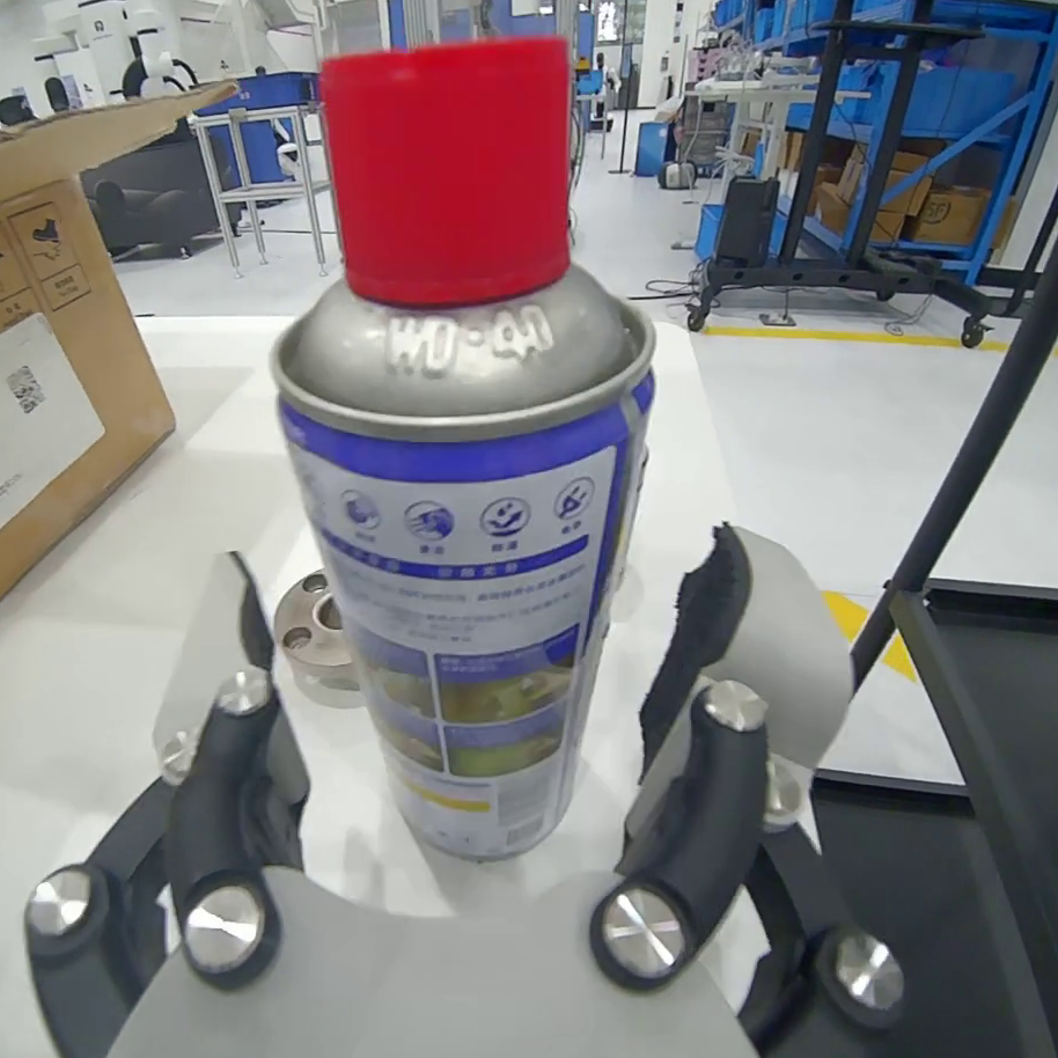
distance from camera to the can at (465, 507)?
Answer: 77 millimeters
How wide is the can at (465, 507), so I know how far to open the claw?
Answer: 54 millimeters
